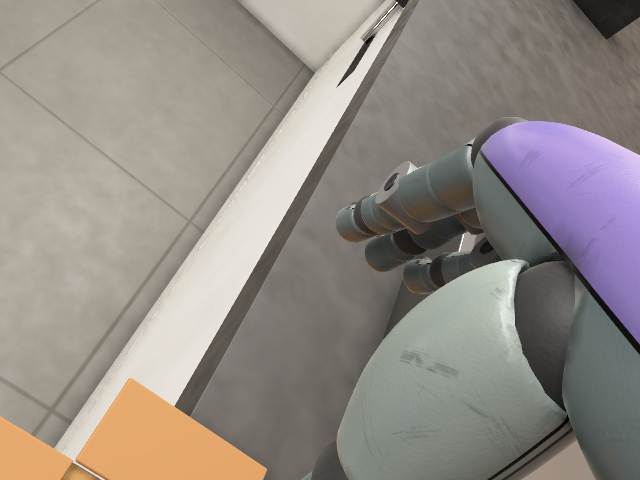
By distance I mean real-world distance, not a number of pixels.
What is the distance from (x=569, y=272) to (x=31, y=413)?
4.337ft

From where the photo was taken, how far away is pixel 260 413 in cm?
50.9

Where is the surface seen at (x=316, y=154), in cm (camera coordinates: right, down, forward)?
(-0.6, -15.4, 103.4)

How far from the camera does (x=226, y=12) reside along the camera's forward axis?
2.033m

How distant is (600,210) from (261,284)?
1.633 ft

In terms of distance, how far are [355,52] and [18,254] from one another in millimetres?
1000

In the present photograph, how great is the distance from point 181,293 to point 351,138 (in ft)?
2.043

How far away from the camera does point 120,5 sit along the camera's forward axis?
1758 mm

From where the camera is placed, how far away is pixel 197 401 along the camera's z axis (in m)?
0.480

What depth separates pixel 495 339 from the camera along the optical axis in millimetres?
79

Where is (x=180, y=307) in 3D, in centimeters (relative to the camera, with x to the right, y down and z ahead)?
(-26.7, 12.9, 110.2)

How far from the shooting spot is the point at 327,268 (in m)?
0.625

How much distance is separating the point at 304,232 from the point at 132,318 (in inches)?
35.64

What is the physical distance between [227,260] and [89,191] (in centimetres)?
61.3

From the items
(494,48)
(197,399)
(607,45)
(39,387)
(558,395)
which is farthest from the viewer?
(607,45)

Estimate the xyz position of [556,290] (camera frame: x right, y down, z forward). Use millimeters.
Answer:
(32, 7, 78)

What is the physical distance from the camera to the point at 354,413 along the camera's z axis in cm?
9.5

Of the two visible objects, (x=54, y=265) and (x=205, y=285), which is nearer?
(x=205, y=285)

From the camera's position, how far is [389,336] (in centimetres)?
9.5

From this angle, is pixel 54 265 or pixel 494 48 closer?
pixel 494 48

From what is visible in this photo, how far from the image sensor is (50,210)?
1379mm

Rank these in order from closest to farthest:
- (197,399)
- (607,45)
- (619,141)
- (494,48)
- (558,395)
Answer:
(558,395)
(197,399)
(494,48)
(619,141)
(607,45)

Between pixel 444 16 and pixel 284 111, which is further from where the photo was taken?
pixel 284 111
